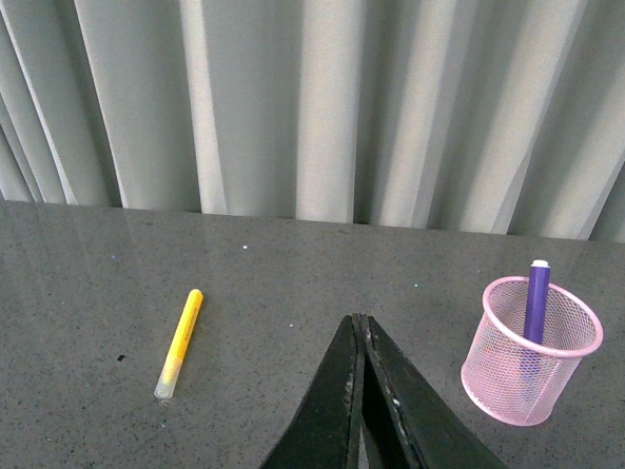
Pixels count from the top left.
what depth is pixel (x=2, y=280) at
around 49.2 cm
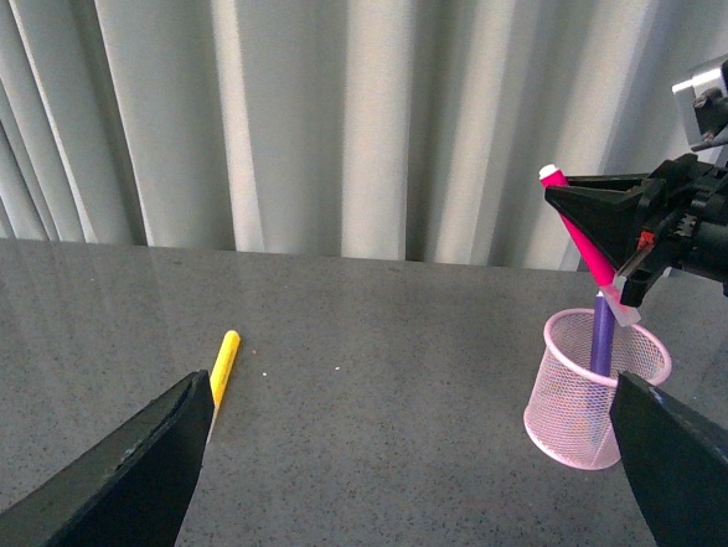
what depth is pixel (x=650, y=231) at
around 26.5 cm
